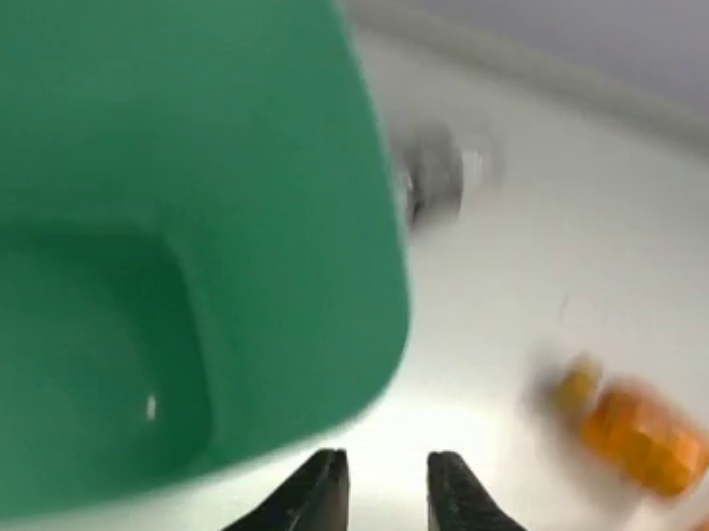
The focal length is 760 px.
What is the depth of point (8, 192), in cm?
41.3
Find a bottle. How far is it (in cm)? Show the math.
Position in the image: (630, 427)
Endpoints: (564, 375), (701, 480)
Size in the image = √((701 − 564)² + (480 − 375)²) = 173 px
True size ≈ 12.5 cm
Distance from the camera = focal length × true size ÷ size in the image = 760 × 12.5 ÷ 173 = 54.9 cm
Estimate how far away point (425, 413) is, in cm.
53.3
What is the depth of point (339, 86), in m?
0.276
